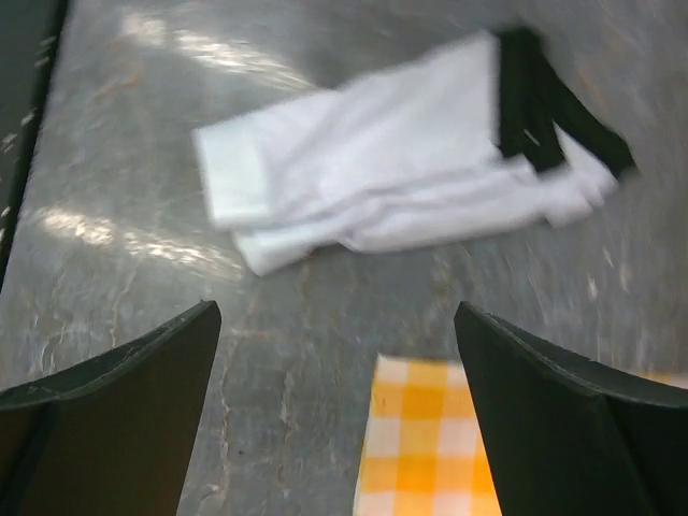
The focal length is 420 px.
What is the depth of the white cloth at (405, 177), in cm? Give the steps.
Physical size ≈ 10.4 cm
Edge pixels: (370, 75), (428, 244)
Apparent size = sqrt((428 - 370)^2 + (244 - 75)^2) = 179 px
Distance = focal length * physical size / apparent size = 420 * 10.4 / 179 = 24.4 cm
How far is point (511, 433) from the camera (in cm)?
10.4
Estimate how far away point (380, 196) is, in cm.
23.0
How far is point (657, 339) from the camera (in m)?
0.284
